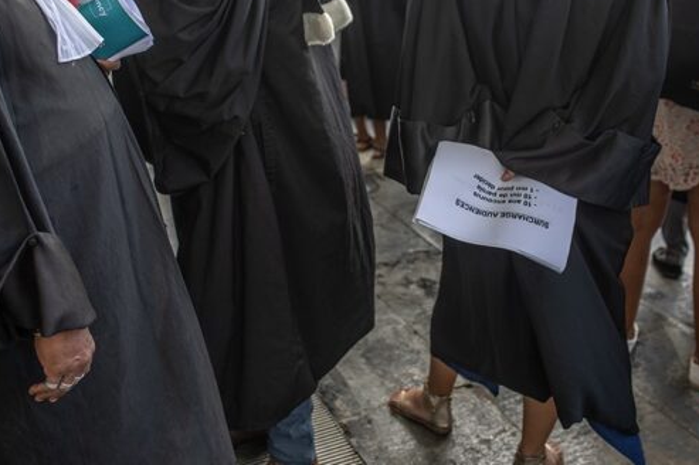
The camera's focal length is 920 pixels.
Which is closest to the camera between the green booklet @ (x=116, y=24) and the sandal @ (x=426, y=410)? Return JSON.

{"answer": "green booklet"}

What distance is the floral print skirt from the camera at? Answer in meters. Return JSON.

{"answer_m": 2.13}

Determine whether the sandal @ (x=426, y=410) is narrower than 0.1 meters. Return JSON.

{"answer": true}

